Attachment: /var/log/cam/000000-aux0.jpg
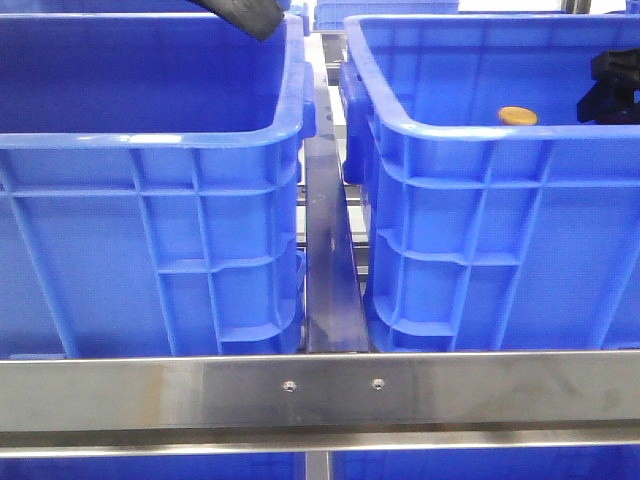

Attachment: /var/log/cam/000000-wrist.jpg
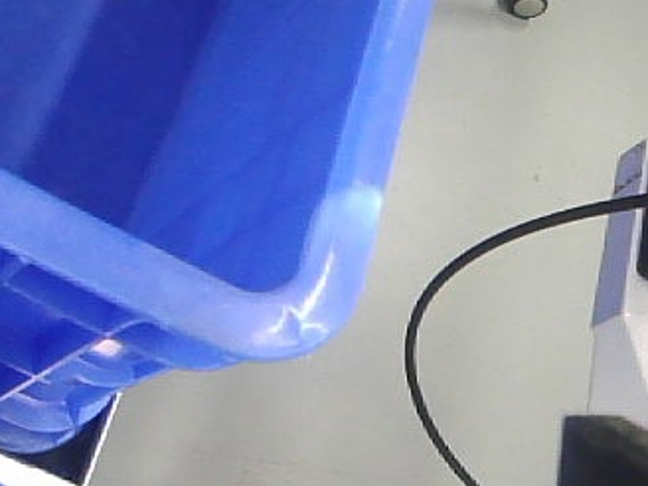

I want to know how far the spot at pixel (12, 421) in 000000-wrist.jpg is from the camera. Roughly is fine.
30 cm.
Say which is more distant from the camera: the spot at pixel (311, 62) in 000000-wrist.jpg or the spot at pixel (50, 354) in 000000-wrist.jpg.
The spot at pixel (311, 62) in 000000-wrist.jpg.
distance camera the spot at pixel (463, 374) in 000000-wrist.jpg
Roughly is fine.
149 cm.
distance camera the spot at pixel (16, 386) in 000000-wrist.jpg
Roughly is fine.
26 cm.
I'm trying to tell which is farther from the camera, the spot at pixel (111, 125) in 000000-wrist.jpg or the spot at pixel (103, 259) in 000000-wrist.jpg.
The spot at pixel (111, 125) in 000000-wrist.jpg.
